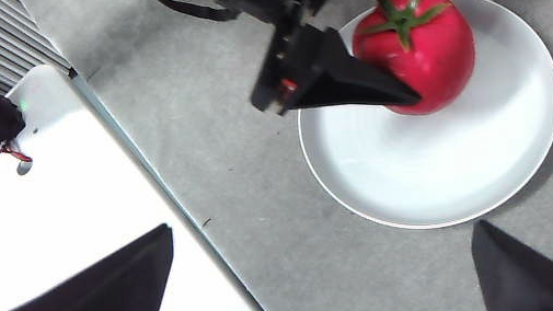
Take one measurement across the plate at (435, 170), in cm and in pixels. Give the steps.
Actual size: about 17.9 cm
Opposite edges: (343, 205), (541, 42)
Apparent size = sqrt((541 - 343)^2 + (205 - 42)^2) = 256 px
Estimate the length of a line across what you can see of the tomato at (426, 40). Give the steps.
Actual size: about 5.5 cm
Opposite edges: (383, 69), (462, 18)
Apparent size = sqrt((462 - 383)^2 + (69 - 18)^2) = 94 px
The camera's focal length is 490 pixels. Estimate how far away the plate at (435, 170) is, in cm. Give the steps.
Depth = focal length * actual size / apparent size = 490 * 17.9 / 256 = 34.3 cm
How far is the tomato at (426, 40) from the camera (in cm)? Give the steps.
Depth = focal length * actual size / apparent size = 490 * 5.5 / 94 = 28.7 cm
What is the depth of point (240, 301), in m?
0.36
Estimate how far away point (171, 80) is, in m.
0.47
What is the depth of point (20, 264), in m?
0.45
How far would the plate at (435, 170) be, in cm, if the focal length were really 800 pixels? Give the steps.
Depth = focal length * actual size / apparent size = 800 * 17.9 / 256 = 55.9 cm
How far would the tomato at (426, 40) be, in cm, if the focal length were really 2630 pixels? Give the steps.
Depth = focal length * actual size / apparent size = 2630 * 5.5 / 94 = 153.9 cm
